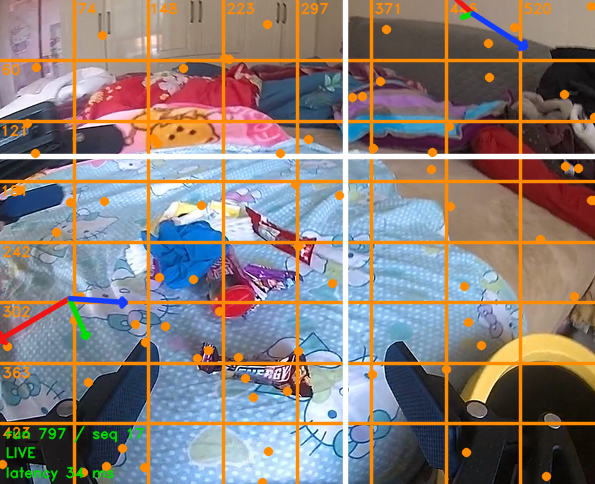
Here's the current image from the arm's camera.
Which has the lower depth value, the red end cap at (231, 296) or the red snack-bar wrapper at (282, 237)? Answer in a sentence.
The red end cap sits closer.
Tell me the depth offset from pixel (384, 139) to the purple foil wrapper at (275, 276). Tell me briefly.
Just about -0.474 m.
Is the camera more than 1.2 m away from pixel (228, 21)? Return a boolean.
True
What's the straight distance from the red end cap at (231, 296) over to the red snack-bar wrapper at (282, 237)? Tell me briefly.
roughly 0.129 m
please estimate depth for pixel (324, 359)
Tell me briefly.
Depth: 0.217 m.
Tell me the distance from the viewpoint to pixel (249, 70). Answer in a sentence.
The depth is 0.978 m.
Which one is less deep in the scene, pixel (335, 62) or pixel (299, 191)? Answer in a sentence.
Pixel (299, 191) is closer.
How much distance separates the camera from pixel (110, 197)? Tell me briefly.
0.395 m.
